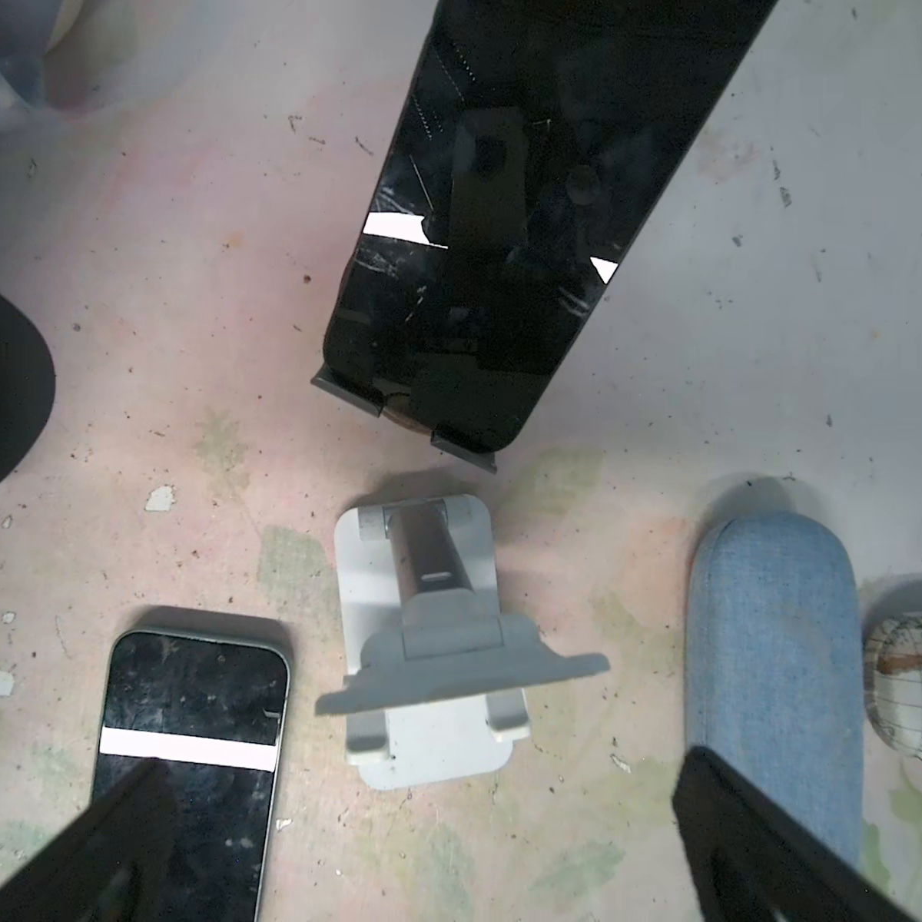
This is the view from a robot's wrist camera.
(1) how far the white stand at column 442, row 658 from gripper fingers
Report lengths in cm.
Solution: 3.2
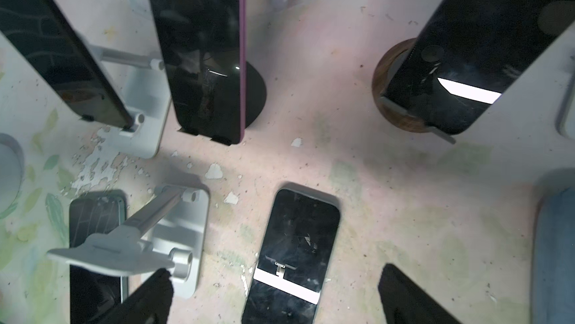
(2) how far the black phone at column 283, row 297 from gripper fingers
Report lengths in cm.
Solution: 16.6
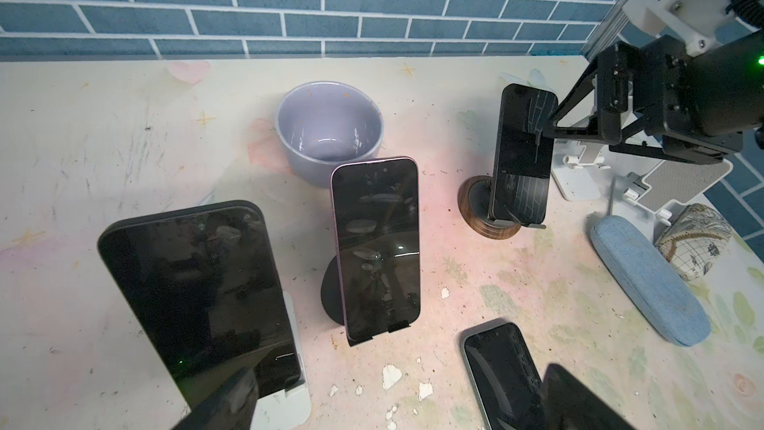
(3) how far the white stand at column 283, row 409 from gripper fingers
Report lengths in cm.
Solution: 21.2
